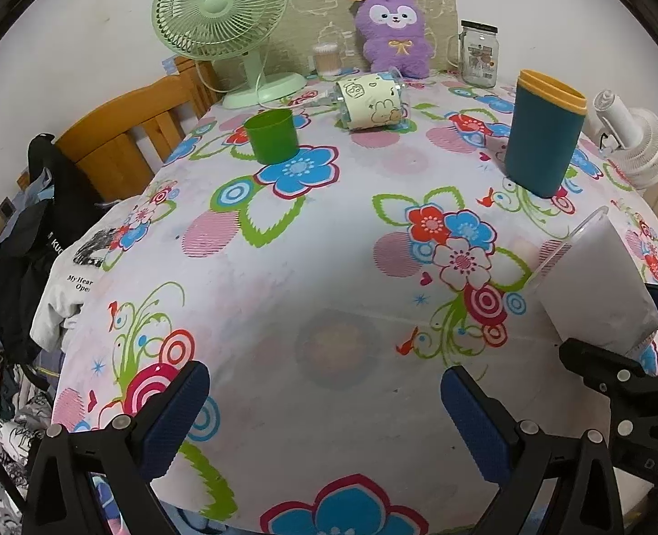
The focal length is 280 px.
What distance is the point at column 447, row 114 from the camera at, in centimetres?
31.3 cm
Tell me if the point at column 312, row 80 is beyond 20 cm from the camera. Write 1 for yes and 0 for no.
1
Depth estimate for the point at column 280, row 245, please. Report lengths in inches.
7.9 in
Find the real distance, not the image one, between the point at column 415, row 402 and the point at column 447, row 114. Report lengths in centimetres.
35.5 cm
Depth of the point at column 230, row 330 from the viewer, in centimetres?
16.3 cm
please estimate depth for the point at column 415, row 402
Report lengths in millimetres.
123 mm
